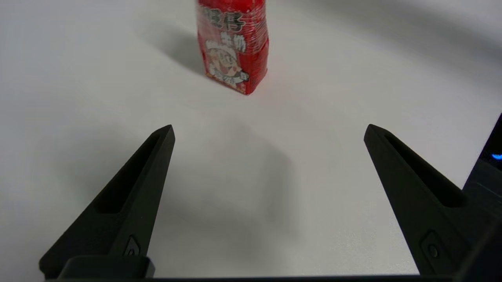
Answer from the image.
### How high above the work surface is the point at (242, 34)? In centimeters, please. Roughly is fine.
6cm

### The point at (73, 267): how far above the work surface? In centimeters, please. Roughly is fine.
13cm

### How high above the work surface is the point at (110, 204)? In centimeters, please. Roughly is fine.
11cm

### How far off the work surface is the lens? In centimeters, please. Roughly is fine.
19cm

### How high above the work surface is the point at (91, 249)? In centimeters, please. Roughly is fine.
12cm

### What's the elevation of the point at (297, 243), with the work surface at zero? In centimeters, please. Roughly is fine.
0cm

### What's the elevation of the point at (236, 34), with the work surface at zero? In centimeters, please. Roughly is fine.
6cm

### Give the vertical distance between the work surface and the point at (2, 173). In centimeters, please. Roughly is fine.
0cm

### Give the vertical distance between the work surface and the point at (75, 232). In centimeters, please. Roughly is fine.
12cm

